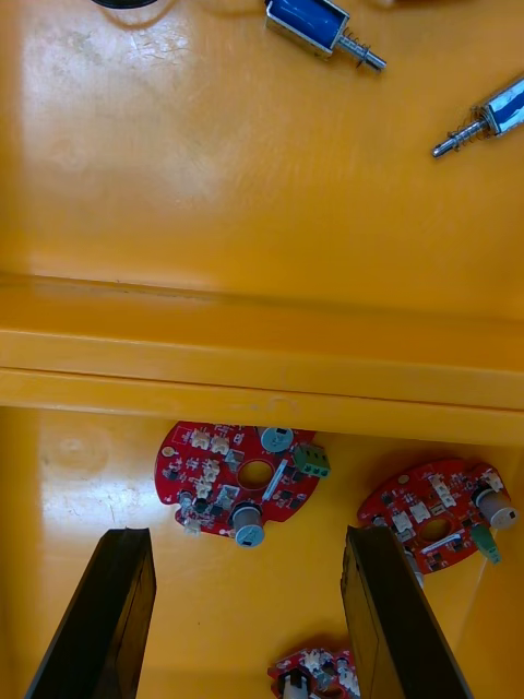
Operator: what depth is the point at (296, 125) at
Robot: 18.9 centimetres.
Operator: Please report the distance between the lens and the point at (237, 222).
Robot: 20.1 centimetres.
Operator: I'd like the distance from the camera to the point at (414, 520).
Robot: 23.6 centimetres.
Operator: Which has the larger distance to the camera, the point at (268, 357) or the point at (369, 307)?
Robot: The point at (369, 307).
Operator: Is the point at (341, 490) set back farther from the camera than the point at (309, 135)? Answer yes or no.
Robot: Yes.
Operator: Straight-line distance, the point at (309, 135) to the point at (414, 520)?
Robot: 20.7 centimetres.
